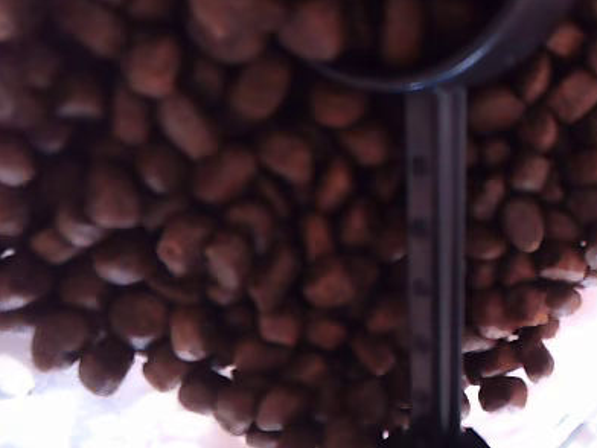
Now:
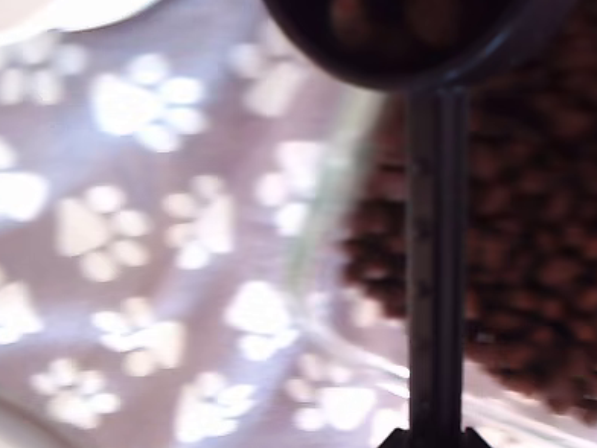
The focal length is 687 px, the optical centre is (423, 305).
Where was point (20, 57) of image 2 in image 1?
out of view
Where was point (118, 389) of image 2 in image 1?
out of view
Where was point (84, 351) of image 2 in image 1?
out of view
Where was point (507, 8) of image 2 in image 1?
on the gripper
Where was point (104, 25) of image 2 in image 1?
out of view
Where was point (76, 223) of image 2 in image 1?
out of view
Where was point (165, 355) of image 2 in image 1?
out of view
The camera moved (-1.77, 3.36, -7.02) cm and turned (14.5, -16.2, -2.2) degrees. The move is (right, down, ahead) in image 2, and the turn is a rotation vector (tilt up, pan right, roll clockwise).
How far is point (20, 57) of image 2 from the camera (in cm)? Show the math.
Same point in image 1: out of view, so can't triangulate
Estimated depth ~ 21.2 cm
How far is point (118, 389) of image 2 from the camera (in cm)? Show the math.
Same point in image 1: out of view, so can't triangulate
Estimated depth ~ 26.0 cm
